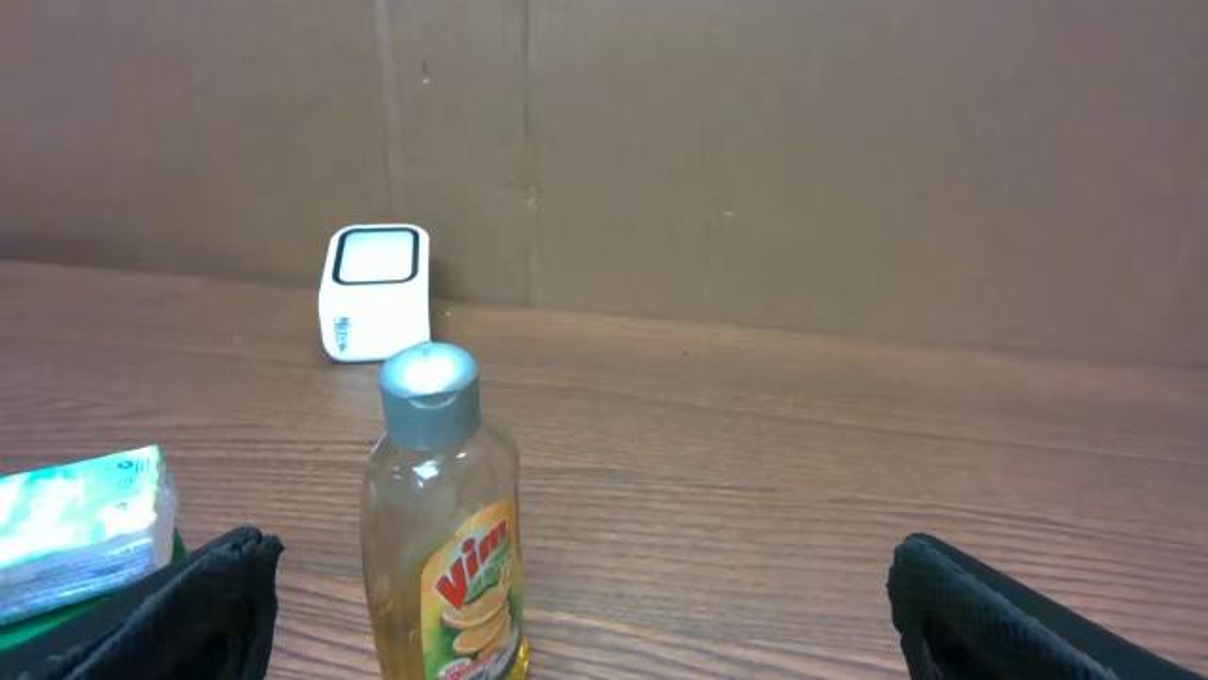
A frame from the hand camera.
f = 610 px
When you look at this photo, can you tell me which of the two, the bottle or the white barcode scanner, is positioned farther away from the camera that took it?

The white barcode scanner.

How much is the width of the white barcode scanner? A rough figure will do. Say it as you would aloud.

Nine centimetres.

